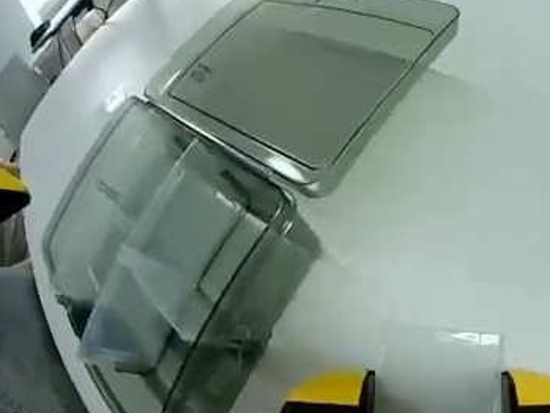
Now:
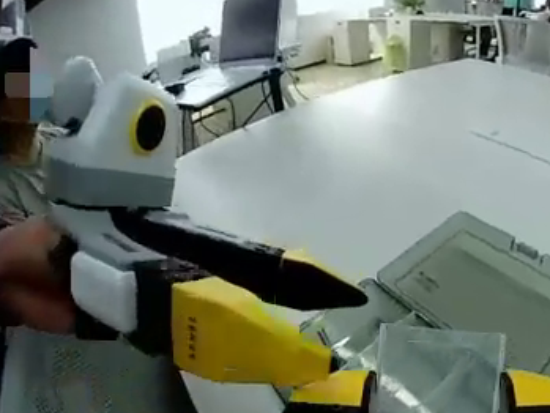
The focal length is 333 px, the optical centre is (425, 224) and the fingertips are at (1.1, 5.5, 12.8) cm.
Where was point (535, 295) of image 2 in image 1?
[361, 51]
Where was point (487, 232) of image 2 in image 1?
out of view
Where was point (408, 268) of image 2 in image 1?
[185, 66]
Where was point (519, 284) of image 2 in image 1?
[341, 44]
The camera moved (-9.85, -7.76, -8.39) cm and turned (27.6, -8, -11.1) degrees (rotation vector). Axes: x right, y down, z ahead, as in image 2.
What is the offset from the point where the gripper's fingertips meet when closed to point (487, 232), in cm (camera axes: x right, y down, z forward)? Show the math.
Match in image 1: out of view, so can't triangulate
Depth by eye ≈ 31.6 cm
Right of the camera = (x − centre x) × depth / focal length = (487 − 425) × 31.6 / 333 = 5.9 cm
Down from the camera = (y − centre y) × depth / focal length = (232 − 224) × 31.6 / 333 = 0.8 cm
Offset = (right, down, depth) − fingertips = (5.9, 0.8, 31.6) − (1.1, 5.5, 12.8) = (4.8, -4.7, 18.8) cm
Between the fingers? no
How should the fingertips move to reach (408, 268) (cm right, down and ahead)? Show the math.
Match in image 1: (185, 66)
Lens distortion: too large to triangulate
Depth by eye ≈ 29.2 cm
Right of the camera = (x − centre x) × depth / focal length = (408 − 425) × 29.2 / 333 = -1.5 cm
Down from the camera = (y − centre y) × depth / focal length = (268 − 224) × 29.2 / 333 = 3.9 cm
Offset = (right, down, depth) − fingertips = (-1.5, 3.9, 29.2) − (1.1, 5.5, 12.8) = (-2.6, -1.6, 16.4) cm
Between the fingers? no
